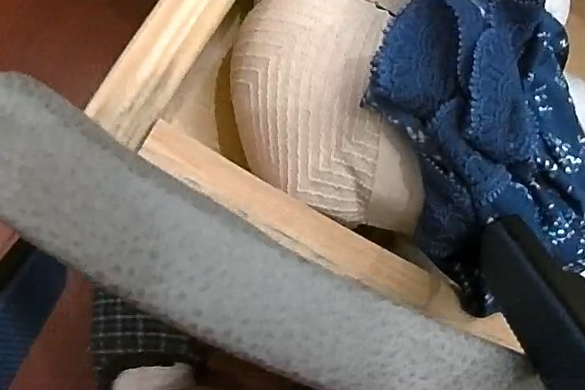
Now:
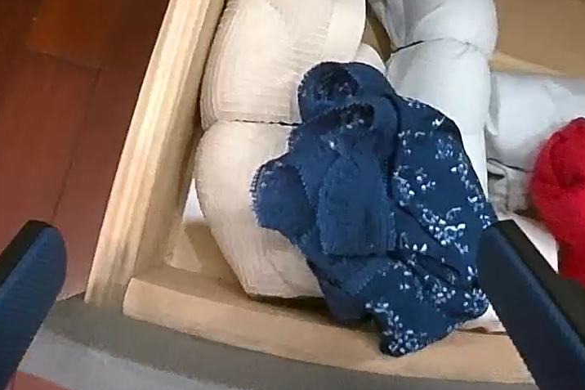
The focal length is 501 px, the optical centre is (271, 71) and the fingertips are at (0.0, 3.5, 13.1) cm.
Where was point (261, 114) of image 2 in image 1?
out of view
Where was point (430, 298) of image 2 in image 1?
[548, 234]
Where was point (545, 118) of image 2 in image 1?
out of view
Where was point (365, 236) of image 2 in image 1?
[509, 129]
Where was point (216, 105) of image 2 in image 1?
out of view
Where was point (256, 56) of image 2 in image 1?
out of view
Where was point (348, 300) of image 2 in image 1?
[468, 213]
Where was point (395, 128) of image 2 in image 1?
[534, 27]
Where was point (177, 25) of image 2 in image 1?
out of view
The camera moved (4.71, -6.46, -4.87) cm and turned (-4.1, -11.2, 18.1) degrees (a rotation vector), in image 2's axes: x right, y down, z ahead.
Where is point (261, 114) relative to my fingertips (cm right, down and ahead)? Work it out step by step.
In image 1: out of view, so can't triangulate
Estimated depth ≈ 19.0 cm
Right of the camera = (x − centre x) × depth ÷ focal length = (261 − 271) × 19.0 ÷ 501 = -0.4 cm
Down from the camera = (y − centre y) × depth ÷ focal length = (114 − 71) × 19.0 ÷ 501 = 1.6 cm
From the fingertips = (right, down, depth) − fingertips = (-0.4, 1.6, 19.0) − (0.0, 3.5, 13.1) = (-0.4, -1.9, 5.9) cm
Is that point where the fingertips would close? no
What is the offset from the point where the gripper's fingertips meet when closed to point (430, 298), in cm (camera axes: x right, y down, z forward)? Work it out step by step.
In image 1: (548, 234)
Lens distortion: too large to triangulate
Estimated depth ≈ 14.1 cm
Right of the camera ≈ 5.0 cm
Down from the camera ≈ 7.1 cm
From the fingertips = (right, down, depth) − fingertips = (5.0, 7.1, 14.1) − (0.0, 3.5, 13.1) = (5.0, 3.6, 1.0) cm
Is that point where the fingertips would close? no
